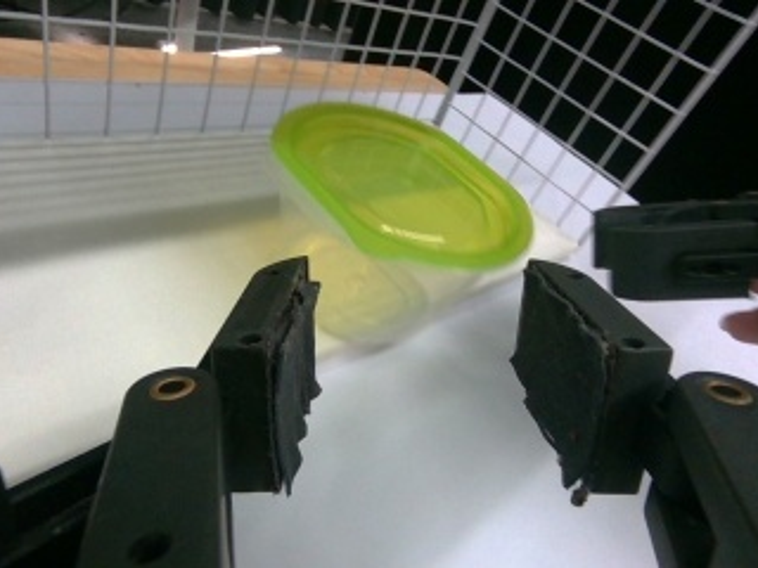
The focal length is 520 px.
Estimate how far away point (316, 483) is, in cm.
17.8
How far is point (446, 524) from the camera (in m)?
0.185
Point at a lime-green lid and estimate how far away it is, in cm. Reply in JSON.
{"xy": [422, 207], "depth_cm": 20.5}
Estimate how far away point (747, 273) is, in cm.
15.2
